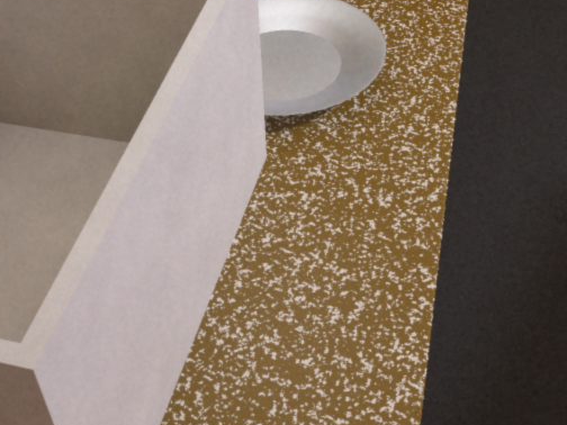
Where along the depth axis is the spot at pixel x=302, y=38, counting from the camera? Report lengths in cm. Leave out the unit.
100.7

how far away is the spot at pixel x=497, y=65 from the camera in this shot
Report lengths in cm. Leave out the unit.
201.5

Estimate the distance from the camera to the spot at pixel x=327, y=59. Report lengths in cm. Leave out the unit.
98.1

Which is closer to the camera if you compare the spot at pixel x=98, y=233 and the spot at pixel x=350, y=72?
spot at pixel x=98, y=233

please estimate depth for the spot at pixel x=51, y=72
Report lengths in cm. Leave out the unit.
86.3

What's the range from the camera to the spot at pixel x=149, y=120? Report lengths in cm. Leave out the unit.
59.1

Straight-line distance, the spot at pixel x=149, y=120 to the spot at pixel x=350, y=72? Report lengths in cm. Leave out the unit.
40.4

